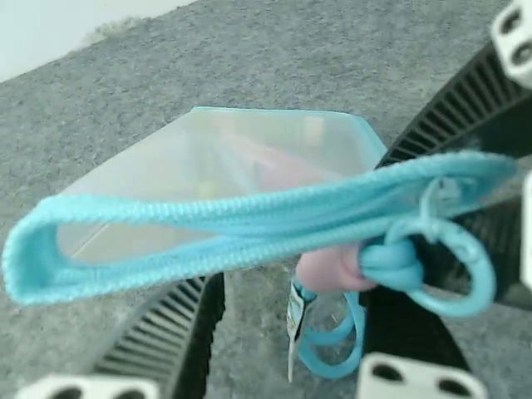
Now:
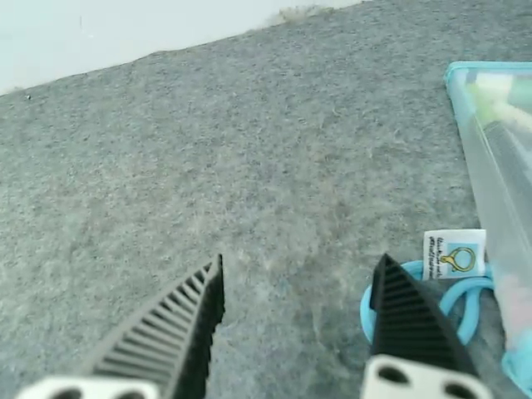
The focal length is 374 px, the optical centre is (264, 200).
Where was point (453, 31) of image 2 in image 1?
[260, 25]
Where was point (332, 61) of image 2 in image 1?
[157, 71]
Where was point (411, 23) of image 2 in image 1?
[223, 23]
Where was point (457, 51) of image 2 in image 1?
[264, 44]
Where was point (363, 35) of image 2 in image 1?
[182, 41]
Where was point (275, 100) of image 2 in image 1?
[107, 121]
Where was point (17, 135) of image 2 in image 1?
out of view
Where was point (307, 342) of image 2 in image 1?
hidden
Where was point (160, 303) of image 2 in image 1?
on the gripper
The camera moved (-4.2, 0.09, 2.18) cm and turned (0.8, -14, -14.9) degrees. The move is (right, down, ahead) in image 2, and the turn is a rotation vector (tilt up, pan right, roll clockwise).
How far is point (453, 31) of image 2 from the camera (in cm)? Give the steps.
Same point in image 1: (260, 25)
Lens distortion: small
Without the rotation = (260, 25) rotated by (-0.8, 14, 14.9) degrees = (399, 41)
Shift in x = 399 - 453 = -54 px
Pixels from centre = 399 - 264 = 135 px
Depth = (focal length * move right - pixels from centre * move ahead) / shift = (374 * (-4.2) - 135 * 2.18) / (-54) = (-1570.8 - 294.3) / (-54) = -1865.1 / (-54) = 34.5 cm
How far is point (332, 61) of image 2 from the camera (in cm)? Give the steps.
Same point in image 1: (157, 71)
Lens distortion: small
Without the rotation = (157, 71) rotated by (-0.8, 14, 14.9) degrees = (285, 69)
Shift in x = 285 - 332 = -47 px
Pixels from centre = 285 - 264 = 21 px
Depth = (focal length * move right - pixels from centre * move ahead) / shift = (374 * (-4.2) - 21 * 2.18) / (-47) = (-1570.8 - 45.78) / (-47) = -1616.58 / (-47) = 34.4 cm
